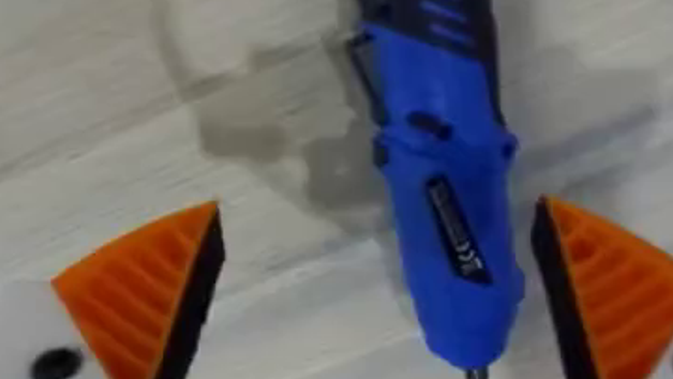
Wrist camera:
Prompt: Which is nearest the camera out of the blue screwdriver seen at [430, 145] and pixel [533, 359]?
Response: The blue screwdriver seen at [430, 145].

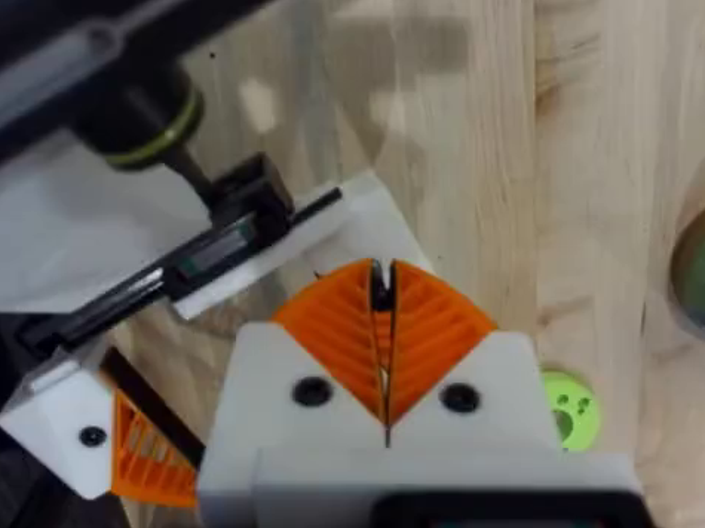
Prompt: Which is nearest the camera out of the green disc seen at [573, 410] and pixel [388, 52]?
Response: Pixel [388, 52].

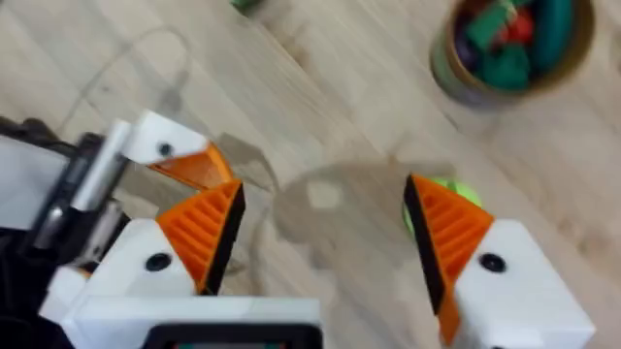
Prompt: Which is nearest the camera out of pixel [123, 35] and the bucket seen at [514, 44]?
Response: The bucket seen at [514, 44].

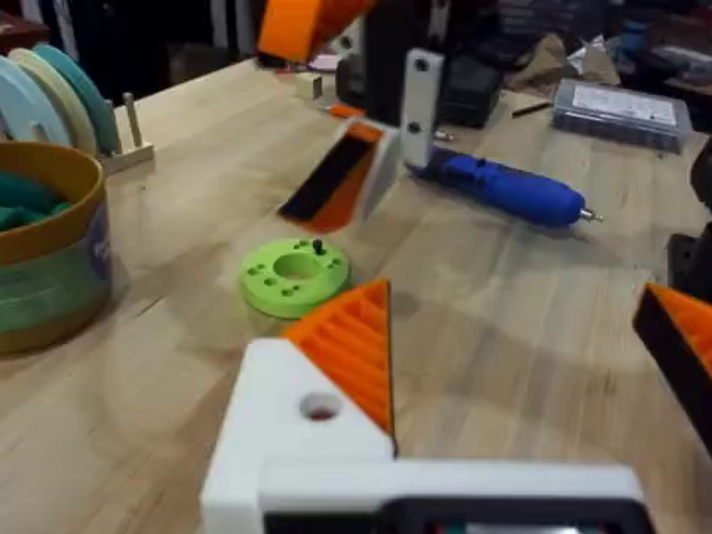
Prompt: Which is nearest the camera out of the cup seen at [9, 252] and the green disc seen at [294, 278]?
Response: The cup.

